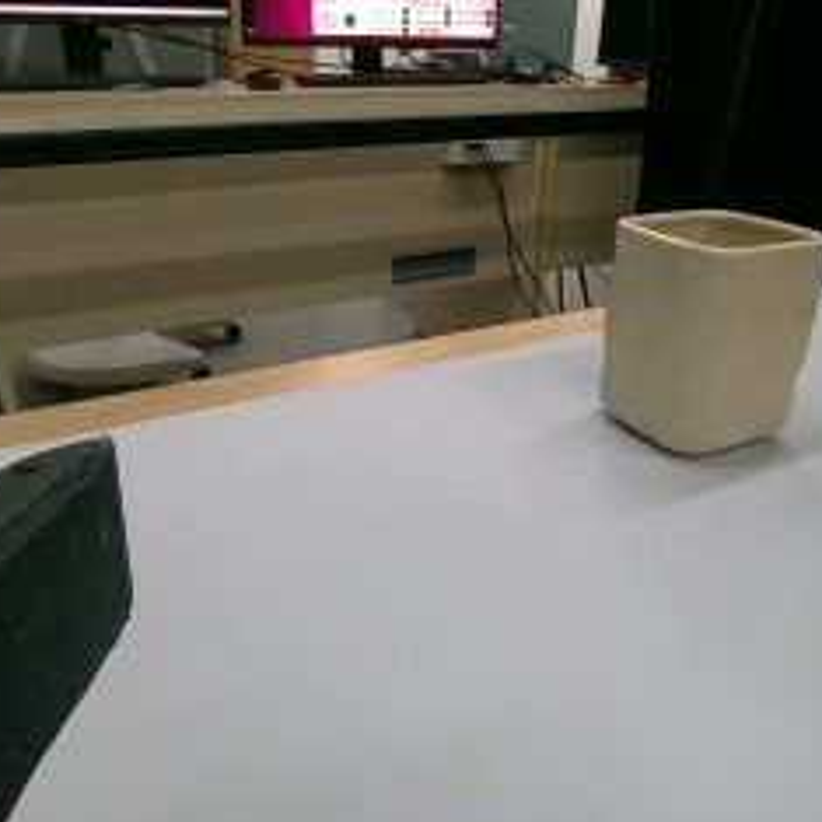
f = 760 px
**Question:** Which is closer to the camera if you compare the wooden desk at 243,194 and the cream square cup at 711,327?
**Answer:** The cream square cup, by the look of it.

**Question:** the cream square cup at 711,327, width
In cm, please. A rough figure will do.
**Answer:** Maybe 10 cm.

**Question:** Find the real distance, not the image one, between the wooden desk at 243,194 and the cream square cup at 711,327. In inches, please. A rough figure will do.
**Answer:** Somewhere around 48 in.

